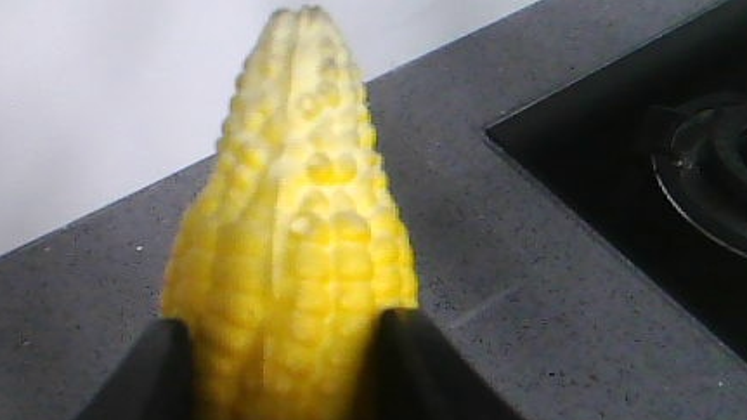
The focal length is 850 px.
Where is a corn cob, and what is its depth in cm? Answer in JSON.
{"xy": [292, 254], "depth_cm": 10.6}
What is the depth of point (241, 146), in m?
0.114
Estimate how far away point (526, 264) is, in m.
0.624
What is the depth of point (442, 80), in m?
0.754
